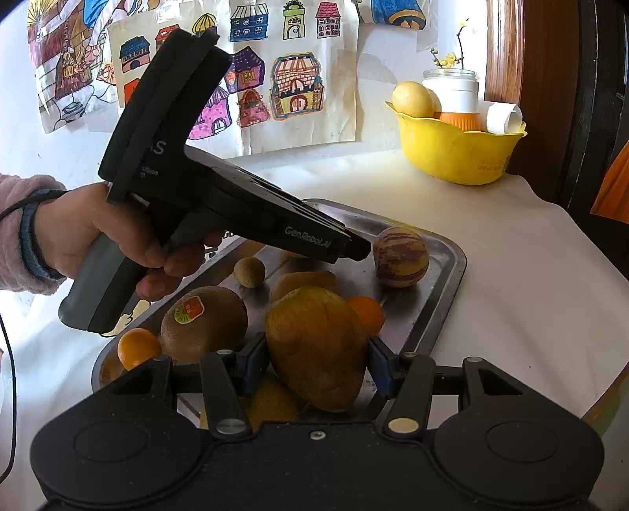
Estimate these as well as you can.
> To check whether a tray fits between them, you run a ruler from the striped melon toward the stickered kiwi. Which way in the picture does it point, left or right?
Left.
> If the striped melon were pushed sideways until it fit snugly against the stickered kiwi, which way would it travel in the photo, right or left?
Left.
